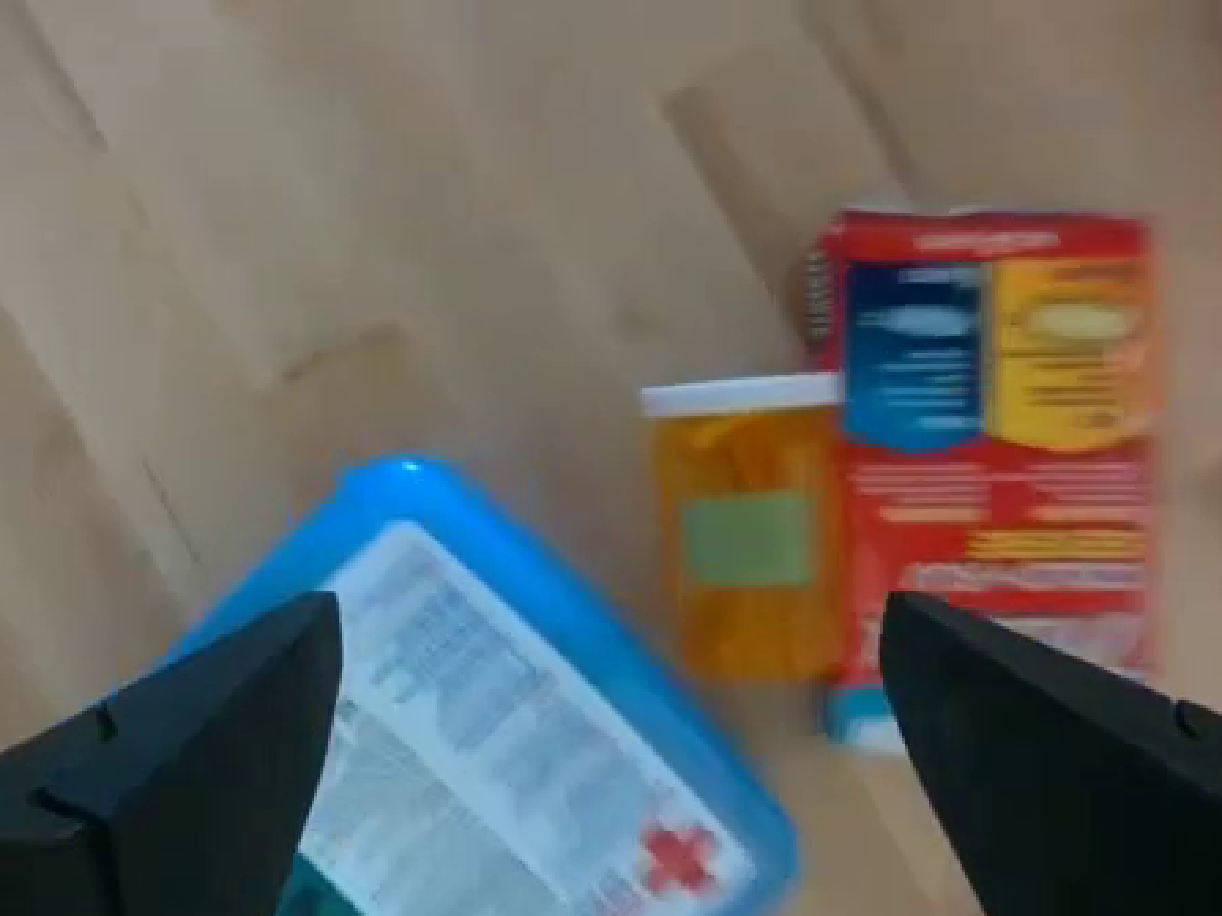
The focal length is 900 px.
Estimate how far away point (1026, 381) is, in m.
0.218
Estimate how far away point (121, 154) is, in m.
0.240
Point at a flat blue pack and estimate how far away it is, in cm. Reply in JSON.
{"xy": [477, 739], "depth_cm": 20.3}
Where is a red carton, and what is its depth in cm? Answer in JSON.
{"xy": [990, 452], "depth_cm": 21.9}
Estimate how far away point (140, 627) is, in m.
0.244
